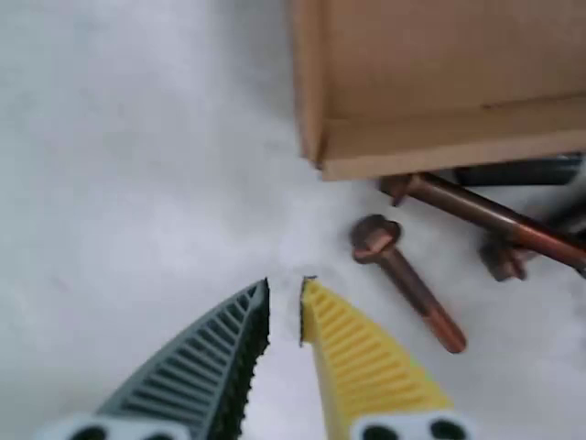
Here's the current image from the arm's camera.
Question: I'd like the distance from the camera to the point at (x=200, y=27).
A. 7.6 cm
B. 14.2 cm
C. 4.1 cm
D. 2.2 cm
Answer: B. 14.2 cm

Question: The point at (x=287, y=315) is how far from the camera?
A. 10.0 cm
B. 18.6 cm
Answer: B. 18.6 cm

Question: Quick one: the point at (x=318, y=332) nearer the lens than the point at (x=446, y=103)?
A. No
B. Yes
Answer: B. Yes

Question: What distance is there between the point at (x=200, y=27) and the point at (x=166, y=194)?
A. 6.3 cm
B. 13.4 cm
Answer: A. 6.3 cm

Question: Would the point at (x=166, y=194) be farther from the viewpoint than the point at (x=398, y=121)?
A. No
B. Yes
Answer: B. Yes

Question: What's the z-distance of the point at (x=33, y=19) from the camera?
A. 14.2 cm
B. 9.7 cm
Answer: A. 14.2 cm

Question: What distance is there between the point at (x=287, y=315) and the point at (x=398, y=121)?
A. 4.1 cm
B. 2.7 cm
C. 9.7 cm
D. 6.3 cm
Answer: C. 9.7 cm

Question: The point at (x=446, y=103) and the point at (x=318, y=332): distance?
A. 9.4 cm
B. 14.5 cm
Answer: A. 9.4 cm

